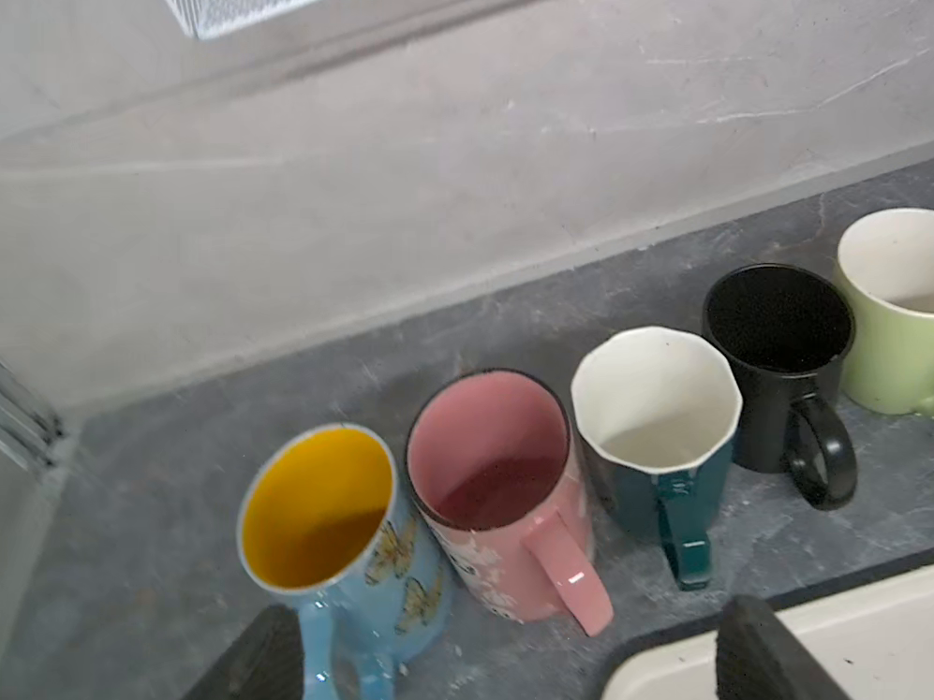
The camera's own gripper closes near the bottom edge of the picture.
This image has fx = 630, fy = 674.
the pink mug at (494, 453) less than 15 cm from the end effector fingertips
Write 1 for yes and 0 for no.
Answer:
0
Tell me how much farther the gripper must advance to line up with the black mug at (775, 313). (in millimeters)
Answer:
282 mm
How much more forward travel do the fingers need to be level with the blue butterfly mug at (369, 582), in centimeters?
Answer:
14.9 cm
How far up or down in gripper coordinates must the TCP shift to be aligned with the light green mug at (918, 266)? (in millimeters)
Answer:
74 mm down
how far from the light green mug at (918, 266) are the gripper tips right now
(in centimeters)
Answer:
38.8 cm
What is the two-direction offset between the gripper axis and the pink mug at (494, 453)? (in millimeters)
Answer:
6 mm left, 163 mm down
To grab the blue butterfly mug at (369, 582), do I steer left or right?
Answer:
Left
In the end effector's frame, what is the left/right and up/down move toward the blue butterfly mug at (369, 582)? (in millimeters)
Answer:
64 mm left, 165 mm down
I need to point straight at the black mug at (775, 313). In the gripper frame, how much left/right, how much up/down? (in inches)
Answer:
6.7 in right, 4.0 in down
